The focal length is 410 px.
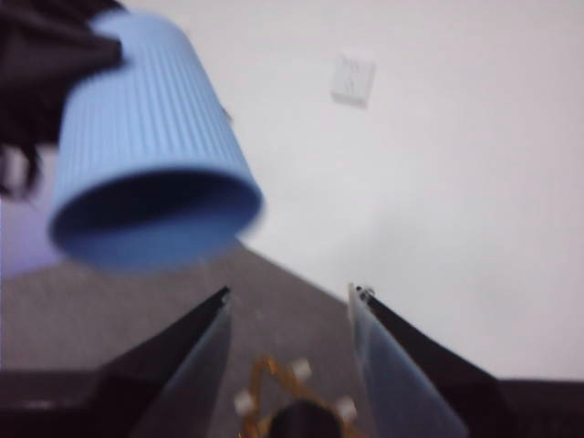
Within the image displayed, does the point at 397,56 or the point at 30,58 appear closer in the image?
the point at 30,58

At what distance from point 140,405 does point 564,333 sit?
0.837 meters

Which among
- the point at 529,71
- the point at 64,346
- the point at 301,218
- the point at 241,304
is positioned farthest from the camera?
the point at 301,218

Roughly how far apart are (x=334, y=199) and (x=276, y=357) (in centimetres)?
36.5

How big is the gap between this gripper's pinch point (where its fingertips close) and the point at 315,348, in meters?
0.730

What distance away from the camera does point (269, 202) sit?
1.056 metres

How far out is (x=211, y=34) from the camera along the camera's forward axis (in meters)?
1.028

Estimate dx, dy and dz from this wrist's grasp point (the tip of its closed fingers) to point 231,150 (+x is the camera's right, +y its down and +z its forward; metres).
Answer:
(-0.024, -0.050, 0.014)

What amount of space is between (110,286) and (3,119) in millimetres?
778

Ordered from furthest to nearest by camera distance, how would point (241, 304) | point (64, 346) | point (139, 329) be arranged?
point (241, 304), point (139, 329), point (64, 346)

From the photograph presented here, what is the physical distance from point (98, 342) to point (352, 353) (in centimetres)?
47.8

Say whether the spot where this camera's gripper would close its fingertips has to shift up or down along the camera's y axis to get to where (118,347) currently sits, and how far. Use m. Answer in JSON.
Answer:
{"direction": "down", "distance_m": 0.206}

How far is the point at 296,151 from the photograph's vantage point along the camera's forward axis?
966 mm

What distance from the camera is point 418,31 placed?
74.4 centimetres

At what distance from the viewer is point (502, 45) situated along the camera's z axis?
67.6 cm

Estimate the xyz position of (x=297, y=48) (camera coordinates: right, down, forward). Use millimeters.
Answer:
(-5, -369, 900)

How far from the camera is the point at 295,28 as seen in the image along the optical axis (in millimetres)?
889

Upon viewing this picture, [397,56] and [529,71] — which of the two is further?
[397,56]

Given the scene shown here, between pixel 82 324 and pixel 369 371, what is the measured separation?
0.803 meters

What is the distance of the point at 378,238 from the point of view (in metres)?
0.896

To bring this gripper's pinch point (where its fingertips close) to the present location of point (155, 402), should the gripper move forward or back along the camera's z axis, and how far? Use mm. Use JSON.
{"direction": "back", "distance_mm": 61}

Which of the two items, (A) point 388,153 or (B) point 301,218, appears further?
(B) point 301,218

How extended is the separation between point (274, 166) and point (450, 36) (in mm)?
479

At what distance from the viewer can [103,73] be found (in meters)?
0.153

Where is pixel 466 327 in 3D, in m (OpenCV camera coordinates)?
(0.335, 0.219, 0.828)

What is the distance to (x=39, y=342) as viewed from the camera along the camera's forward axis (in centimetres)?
71.8

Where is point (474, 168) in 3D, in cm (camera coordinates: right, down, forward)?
(31.6, -8.9, 74.6)
